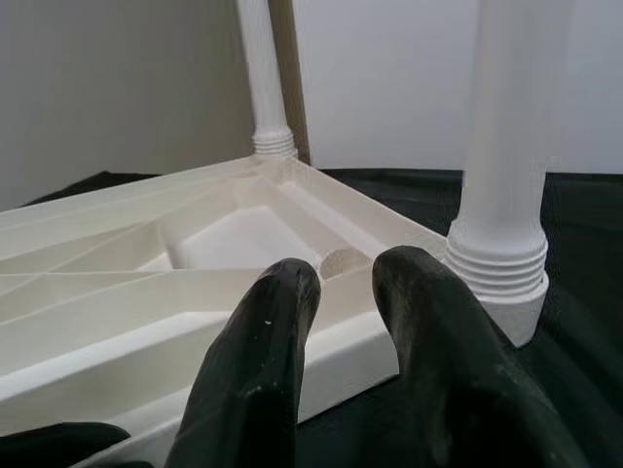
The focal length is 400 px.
### Along the camera's depth axis, how much farther is the surface at (x=582, y=337) than the surface at (x=389, y=309)?
Around 12.2 cm.

### What's the camera's distance to the surface at (x=463, y=250)?
Around 19.2 cm.

### The surface at (x=230, y=219) is how far from the camera?
Around 37.5 cm.

